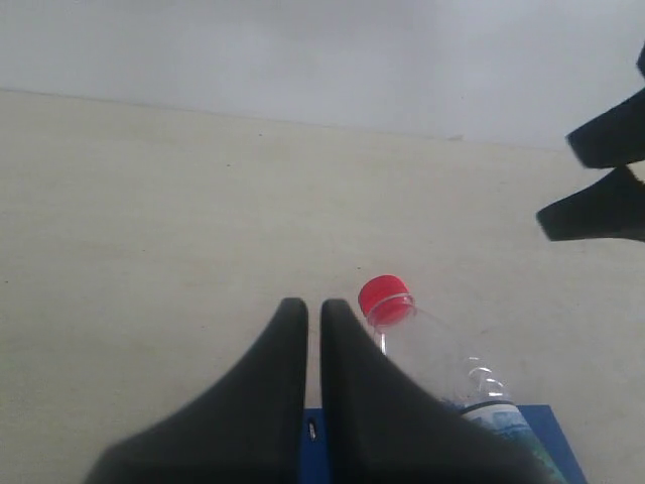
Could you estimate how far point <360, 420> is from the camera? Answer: 65 mm.
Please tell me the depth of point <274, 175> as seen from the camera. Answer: 581 mm.
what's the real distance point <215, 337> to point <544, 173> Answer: 559 mm.
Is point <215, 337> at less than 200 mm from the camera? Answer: No.
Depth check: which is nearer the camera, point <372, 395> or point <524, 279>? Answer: Point <372, 395>.
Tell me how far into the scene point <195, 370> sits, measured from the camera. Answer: 335 mm.
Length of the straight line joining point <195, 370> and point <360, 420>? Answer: 294 mm.
